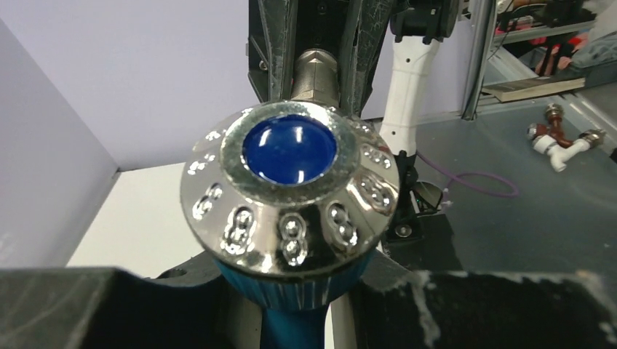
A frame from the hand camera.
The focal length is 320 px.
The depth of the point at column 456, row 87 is 80.5 centimeters.
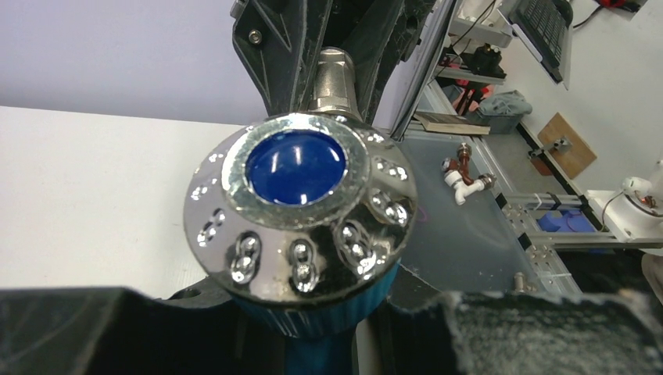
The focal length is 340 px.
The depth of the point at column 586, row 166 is 231.2 centimeters.
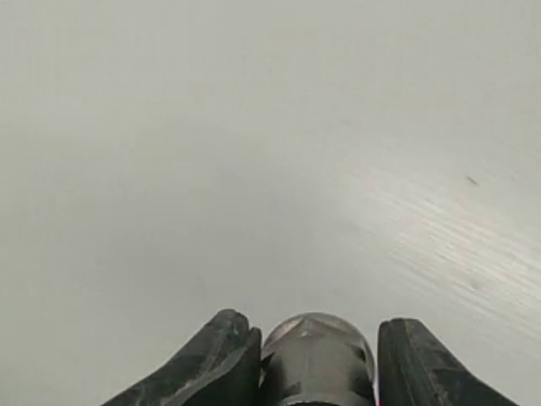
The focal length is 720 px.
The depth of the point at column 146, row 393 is 9.8 centimeters.
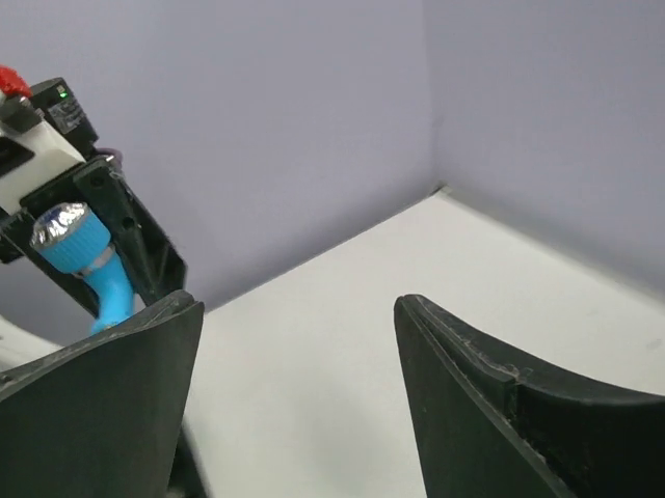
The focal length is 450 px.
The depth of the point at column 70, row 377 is 7.4 centimeters.
